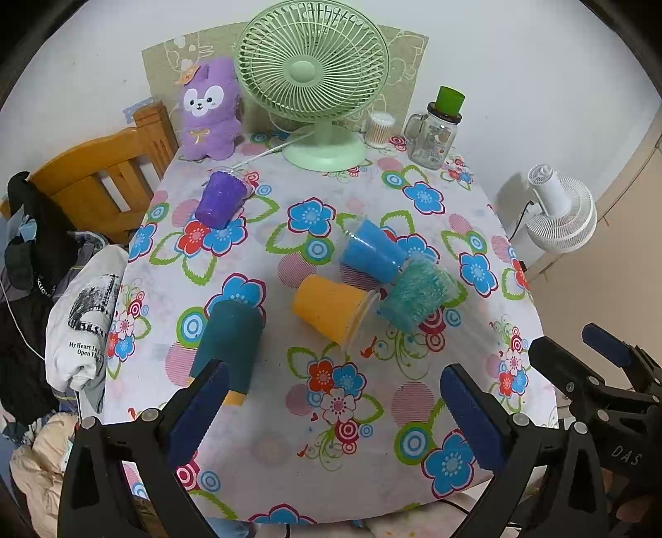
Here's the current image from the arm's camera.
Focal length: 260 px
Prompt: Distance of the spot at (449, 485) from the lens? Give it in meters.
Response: 0.227 m.

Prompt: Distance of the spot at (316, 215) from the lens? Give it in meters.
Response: 0.393 m.

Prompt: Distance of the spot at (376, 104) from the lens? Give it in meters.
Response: 0.469 m.

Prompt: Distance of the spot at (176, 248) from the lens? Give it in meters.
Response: 0.347 m.

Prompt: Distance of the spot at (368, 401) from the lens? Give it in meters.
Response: 0.277 m.

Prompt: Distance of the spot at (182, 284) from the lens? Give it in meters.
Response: 0.322 m.

